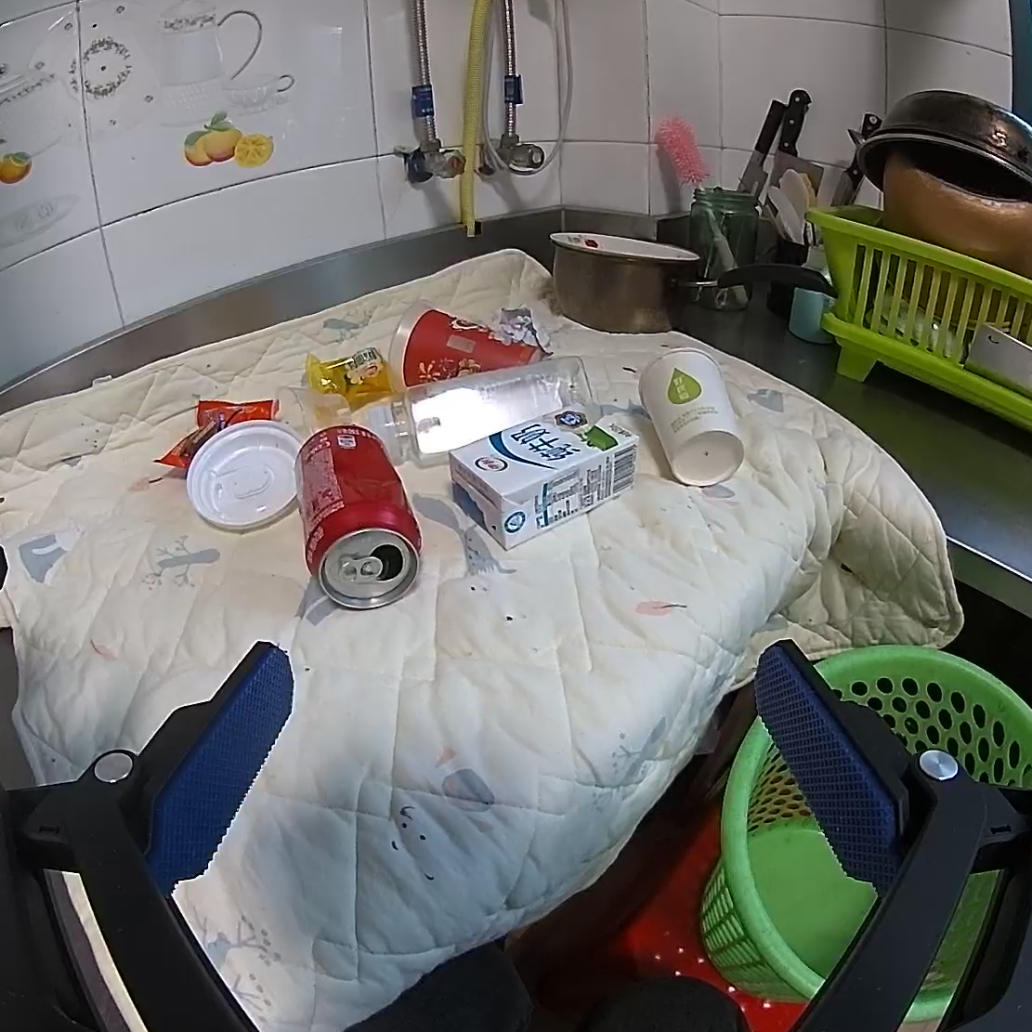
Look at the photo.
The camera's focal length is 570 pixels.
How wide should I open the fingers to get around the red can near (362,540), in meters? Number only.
0.059
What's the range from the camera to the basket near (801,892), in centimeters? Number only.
33.9
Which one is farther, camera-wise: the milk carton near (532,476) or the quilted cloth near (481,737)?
milk carton
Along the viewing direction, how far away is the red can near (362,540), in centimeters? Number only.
28.2
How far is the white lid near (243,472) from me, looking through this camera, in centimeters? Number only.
39.5
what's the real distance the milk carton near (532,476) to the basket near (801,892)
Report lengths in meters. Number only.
0.407
